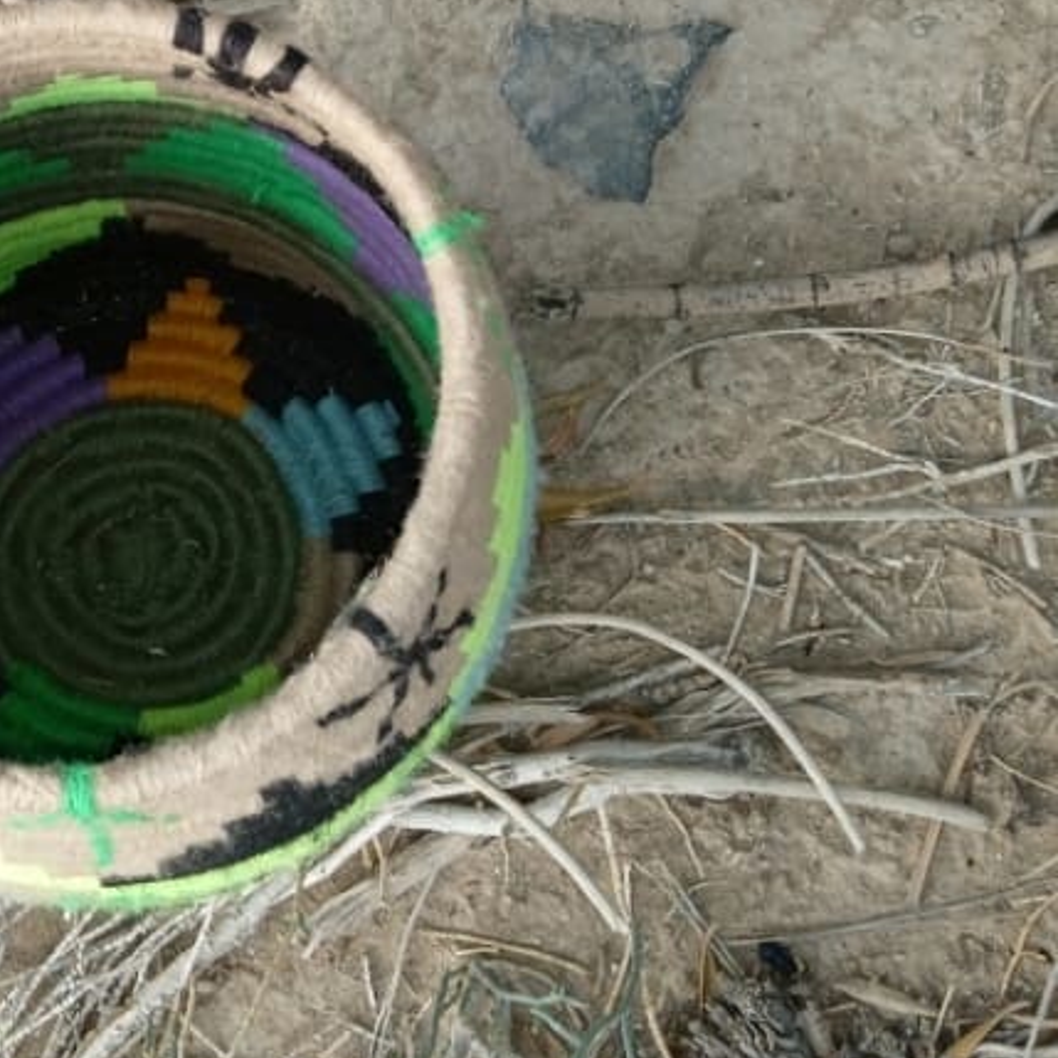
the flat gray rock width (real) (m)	0.05
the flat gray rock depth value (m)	0.76
